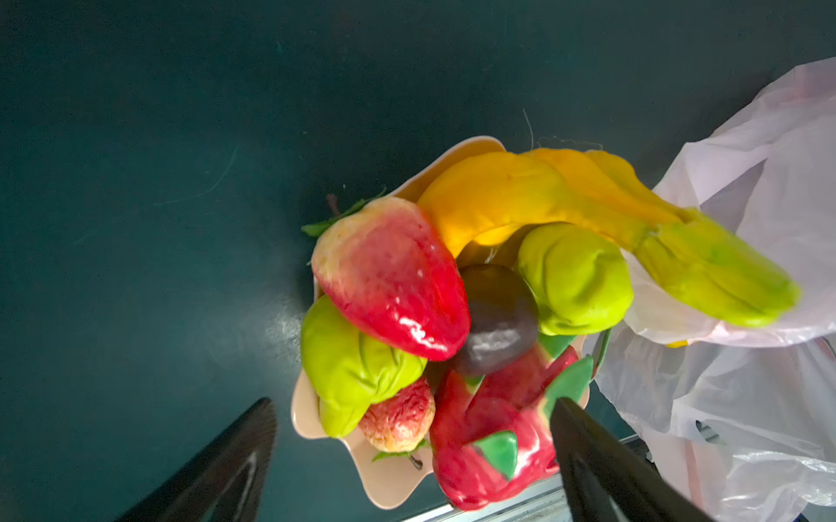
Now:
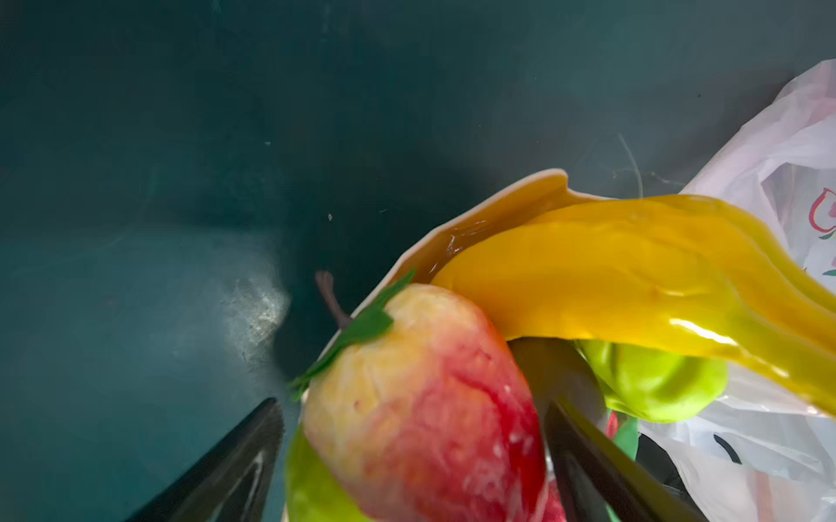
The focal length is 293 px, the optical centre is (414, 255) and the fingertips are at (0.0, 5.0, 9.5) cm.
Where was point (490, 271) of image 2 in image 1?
[434, 191]
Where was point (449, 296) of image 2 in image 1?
[402, 199]
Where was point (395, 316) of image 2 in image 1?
[365, 203]
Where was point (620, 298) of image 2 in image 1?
[492, 184]
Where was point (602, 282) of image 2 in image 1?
[484, 178]
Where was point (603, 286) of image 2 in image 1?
[484, 180]
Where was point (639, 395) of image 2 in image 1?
[563, 303]
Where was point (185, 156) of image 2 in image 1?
[254, 139]
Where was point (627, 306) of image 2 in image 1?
[496, 188]
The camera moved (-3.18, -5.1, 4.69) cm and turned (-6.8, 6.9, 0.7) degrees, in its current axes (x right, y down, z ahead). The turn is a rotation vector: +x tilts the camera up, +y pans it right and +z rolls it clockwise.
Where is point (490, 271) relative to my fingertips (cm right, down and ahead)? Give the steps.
Match in image 1: (434, 191)
Lens distortion: small
Corrected for the turn = (434, 191) rotated by (6.8, -6.9, -0.7) degrees = (398, 153)
Disparity in y = 153 - 271 = -118 px
Pixels from centre = 153 - 255 = -102 px
Depth = (focal length * move down - pixels from centre * move ahead) / disparity = (293 * (-5.1) - (-102) * 4.69) / (-118) = (-1494.3 - (-478.38)) / (-118) = -1015.92 / (-118) = 8.6 cm
Right of the camera = (x - centre x) * depth / focal length = (490 - 414) * 8.6 / 293 = 2.2 cm
Down from the camera = (y - centre y) * depth / focal length = (271 - 255) * 8.6 / 293 = 0.5 cm
Offset = (right, down, depth) - fingertips = (2.2, 0.5, 8.6) - (0.0, 5.0, 9.5) = (2.2, -4.5, -0.9) cm
Between the fingers? no
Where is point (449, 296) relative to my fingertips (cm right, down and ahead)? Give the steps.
Match in image 1: (402, 199)
Lens distortion: small, but non-square pixels can throw off triangulation
Depth ~ 8.3 cm
Right of the camera = (x - centre x) * depth / focal length = (449 - 414) * 8.3 / 293 = 1.0 cm
Down from the camera = (y - centre y) * depth / focal length = (296 - 255) * 8.3 / 293 = 1.2 cm
Offset = (right, down, depth) - fingertips = (1.0, 1.2, 8.3) - (0.0, 5.0, 9.5) = (1.0, -3.8, -1.2) cm
Between the fingers? no
